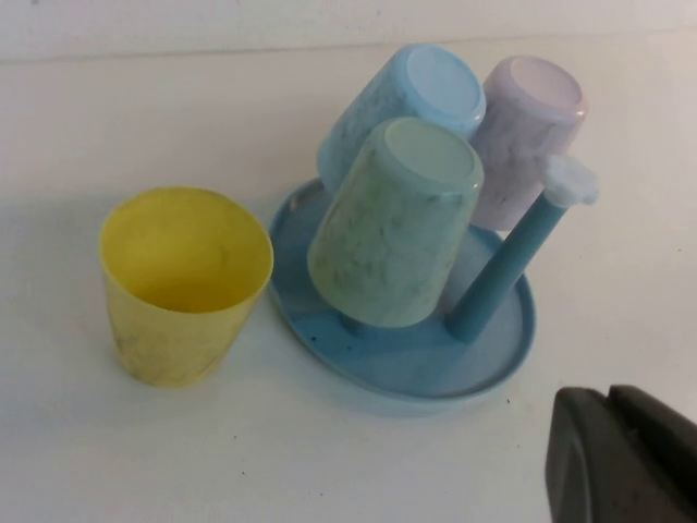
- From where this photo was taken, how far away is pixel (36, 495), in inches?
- The camera is 12.5 in from pixel (36, 495).
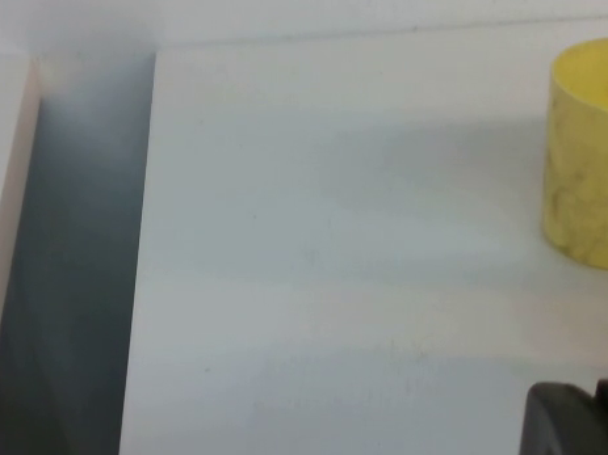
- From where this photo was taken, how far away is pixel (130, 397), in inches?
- The camera is 12.9 in from pixel (130, 397).
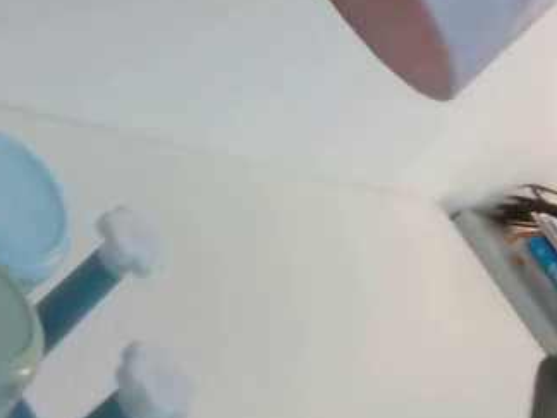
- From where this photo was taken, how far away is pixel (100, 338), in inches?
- The camera is 23.6 in from pixel (100, 338).
